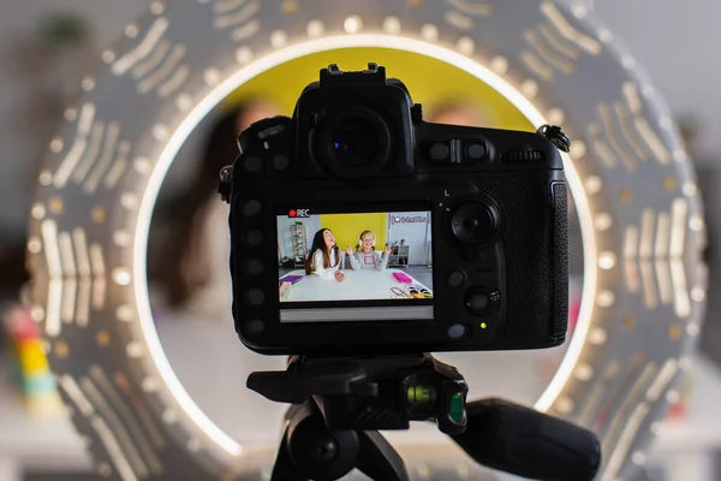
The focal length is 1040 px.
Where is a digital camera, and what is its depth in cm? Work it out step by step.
Pixel: (395, 227)
Edge pixels: (222, 196), (566, 251)
Apparent size = sqrt((566 - 222)^2 + (251 - 196)^2) = 348 px
True size ≈ 15.3 cm
Distance = focal length * true size / apparent size = 1040 * 15.3 / 348 = 45.7 cm
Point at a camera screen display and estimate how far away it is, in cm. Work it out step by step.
Pixel: (355, 265)
Edge pixels: (279, 263), (431, 266)
Apparent size = sqrt((431 - 279)^2 + (266 - 263)^2) = 152 px
True size ≈ 6.8 cm
Distance = focal length * true size / apparent size = 1040 * 6.8 / 152 = 46.5 cm
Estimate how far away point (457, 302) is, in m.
0.462
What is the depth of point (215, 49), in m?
0.549
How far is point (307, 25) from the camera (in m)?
0.547
